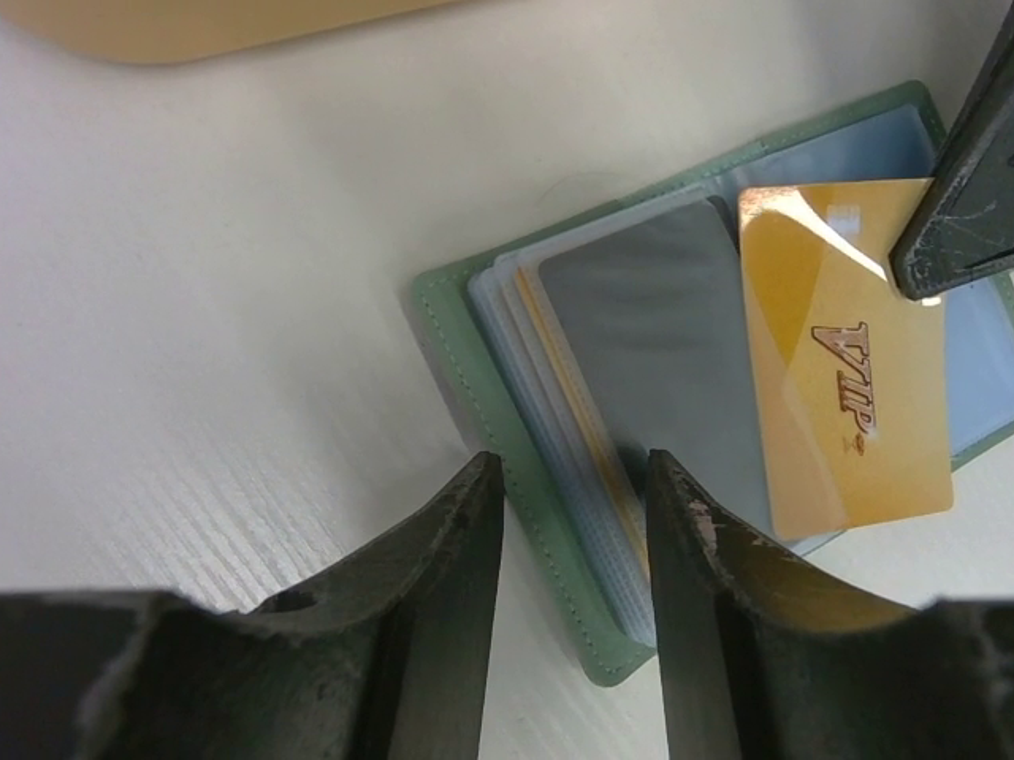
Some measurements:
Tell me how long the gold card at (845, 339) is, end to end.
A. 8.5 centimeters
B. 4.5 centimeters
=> A.
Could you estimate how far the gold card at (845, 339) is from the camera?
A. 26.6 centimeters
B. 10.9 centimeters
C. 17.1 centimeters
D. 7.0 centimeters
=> C.
